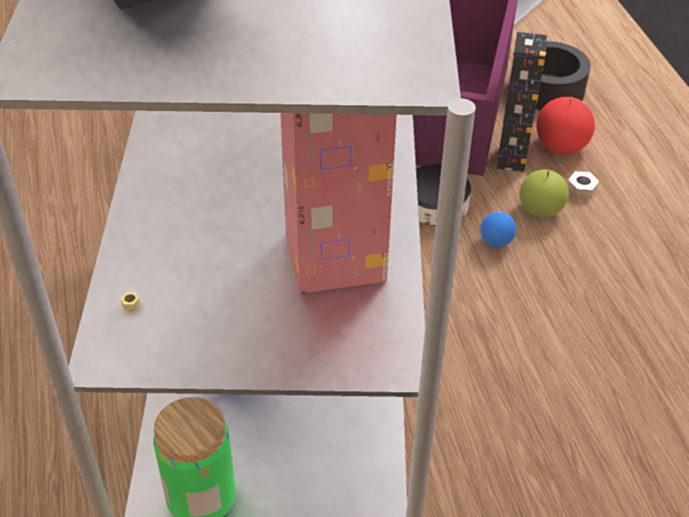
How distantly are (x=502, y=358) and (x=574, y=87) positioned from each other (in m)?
0.48

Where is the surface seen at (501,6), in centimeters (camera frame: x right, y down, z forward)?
(22.2, -35.5, 141.2)

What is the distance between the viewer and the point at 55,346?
69.4cm

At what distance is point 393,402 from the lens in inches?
41.16

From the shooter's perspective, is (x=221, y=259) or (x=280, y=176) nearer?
(x=221, y=259)

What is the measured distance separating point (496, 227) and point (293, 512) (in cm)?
43.1

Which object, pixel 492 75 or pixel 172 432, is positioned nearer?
pixel 172 432

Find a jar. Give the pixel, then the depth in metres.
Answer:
[195,458], 0.865 metres

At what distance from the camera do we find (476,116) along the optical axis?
4.095 feet

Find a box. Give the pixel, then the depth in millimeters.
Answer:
[521,100], 1239 millimeters

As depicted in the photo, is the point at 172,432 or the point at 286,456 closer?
the point at 172,432

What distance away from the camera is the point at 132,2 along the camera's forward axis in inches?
24.30

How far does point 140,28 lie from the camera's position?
603 millimetres

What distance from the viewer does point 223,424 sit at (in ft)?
2.89

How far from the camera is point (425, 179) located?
1.25m

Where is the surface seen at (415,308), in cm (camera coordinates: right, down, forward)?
(5.6, 4.0, 79.2)

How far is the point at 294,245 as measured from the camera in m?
0.78

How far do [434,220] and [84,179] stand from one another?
0.46m

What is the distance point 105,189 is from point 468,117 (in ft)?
2.71
